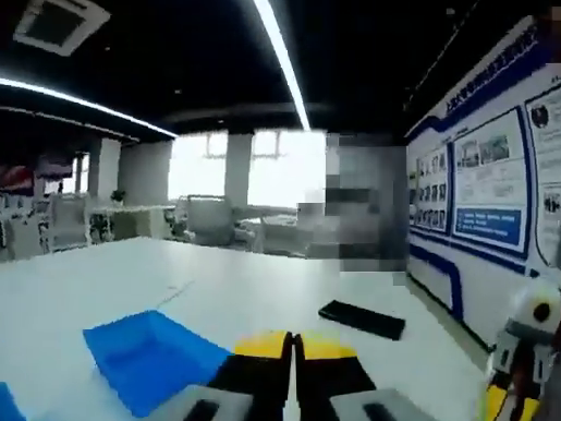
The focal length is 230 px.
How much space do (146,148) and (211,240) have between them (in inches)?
182.77

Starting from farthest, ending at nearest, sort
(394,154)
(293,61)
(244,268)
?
(394,154) > (293,61) > (244,268)

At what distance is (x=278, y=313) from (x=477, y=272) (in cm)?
221.3

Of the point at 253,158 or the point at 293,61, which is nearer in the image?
the point at 293,61

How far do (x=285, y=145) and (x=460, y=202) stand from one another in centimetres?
368.9

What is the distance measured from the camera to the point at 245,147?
195.17 inches

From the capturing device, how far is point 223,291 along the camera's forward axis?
1.636 ft

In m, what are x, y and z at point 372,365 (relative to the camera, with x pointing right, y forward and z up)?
(0.130, 0.252, -0.218)

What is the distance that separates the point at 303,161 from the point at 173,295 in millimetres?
4577

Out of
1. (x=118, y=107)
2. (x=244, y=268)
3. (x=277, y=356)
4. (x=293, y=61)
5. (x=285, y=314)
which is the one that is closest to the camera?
(x=277, y=356)

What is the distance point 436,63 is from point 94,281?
11.742 feet

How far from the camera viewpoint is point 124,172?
5185 mm

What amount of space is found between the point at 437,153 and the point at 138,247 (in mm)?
3234

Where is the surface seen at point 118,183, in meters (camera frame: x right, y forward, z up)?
(-4.513, 5.199, 0.836)

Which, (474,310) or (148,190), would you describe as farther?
(148,190)

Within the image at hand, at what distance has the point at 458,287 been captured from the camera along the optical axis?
6.015 feet

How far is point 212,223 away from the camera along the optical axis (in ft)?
6.92

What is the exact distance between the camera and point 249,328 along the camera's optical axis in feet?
1.15

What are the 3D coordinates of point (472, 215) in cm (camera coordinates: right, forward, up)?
(183.5, 163.4, -0.3)

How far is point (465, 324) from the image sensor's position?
4.979 ft

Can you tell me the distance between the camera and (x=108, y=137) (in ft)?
15.05

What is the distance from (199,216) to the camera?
2.06 meters

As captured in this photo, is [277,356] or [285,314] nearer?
[277,356]
